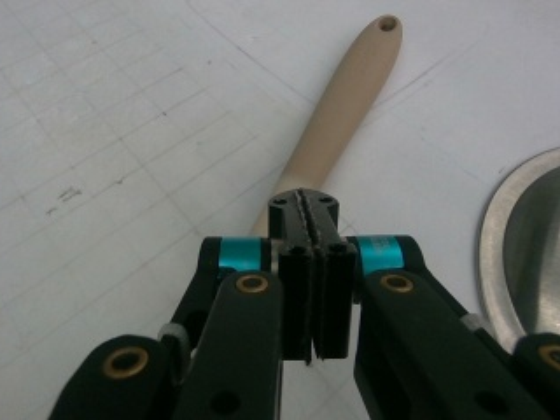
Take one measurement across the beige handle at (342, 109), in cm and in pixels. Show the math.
Actual size: about 2.0 cm
Endpoints: (322, 98), (360, 120)
Apparent size = sqrt((360 - 322)^2 + (120 - 98)^2) = 44 px
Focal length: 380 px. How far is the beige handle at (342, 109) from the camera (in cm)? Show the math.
Distance = focal length * actual size / apparent size = 380 * 2.0 / 44 = 17.3 cm
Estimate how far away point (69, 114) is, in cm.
17.8
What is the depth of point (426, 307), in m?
0.061
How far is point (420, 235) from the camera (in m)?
0.151
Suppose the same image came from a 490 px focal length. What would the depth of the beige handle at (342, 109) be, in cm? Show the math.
Distance = focal length * actual size / apparent size = 490 * 2.0 / 44 = 22.3 cm
